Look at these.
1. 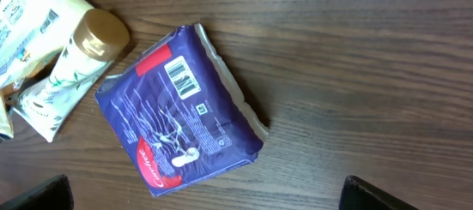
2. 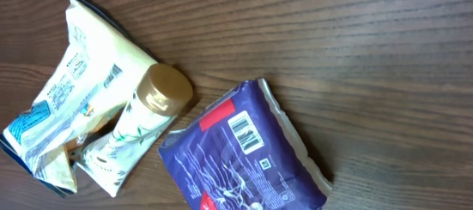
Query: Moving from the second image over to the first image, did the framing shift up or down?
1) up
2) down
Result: 2
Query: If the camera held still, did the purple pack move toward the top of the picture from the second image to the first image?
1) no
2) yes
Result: 2
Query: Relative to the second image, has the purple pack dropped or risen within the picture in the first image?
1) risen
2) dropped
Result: 1
